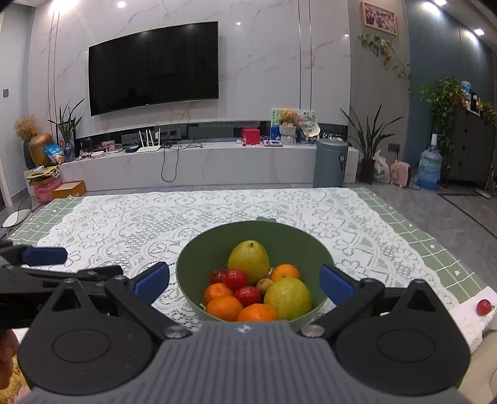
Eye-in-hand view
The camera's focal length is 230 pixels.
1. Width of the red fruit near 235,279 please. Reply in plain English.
Width-wise, the red fruit near 235,279 comes in at 2.9 centimetres.
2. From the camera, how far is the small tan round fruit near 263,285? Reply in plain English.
Relative to the camera, the small tan round fruit near 263,285 sits at a depth of 30.0 centimetres.
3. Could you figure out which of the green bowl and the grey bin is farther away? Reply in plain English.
Comparing how far the green bowl and the grey bin are from the camera, the farther is the grey bin.
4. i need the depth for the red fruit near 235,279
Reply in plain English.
The image puts the red fruit near 235,279 at a depth of 29.1 centimetres.
